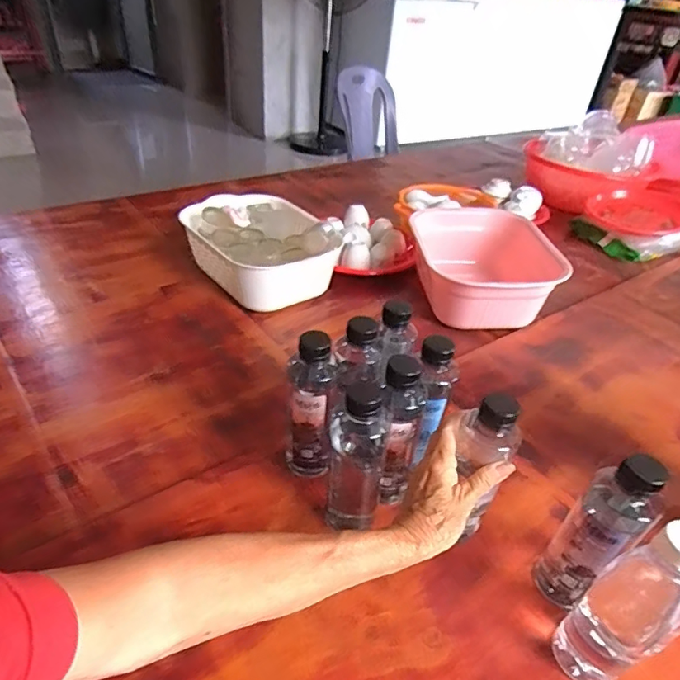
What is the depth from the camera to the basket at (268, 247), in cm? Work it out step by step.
Edges: (188, 246), (342, 246)
Physical span across the view ≈ 28.2 cm
Span in the image = 342 - 188 = 154 px
Focal length ≈ 500 px
Depth = focal length × physical span / span in the image = 500 × 28.2 / 154 = 91.6 cm
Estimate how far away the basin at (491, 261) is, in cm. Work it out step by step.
Edges: (416, 266), (572, 267)
Physical span across the view ≈ 28.8 cm
Span in the image = √((572 - 416)² + (267 - 266)²) = 156 px
Depth = focal length × physical span / span in the image = 500 × 28.8 / 156 = 92.3 cm
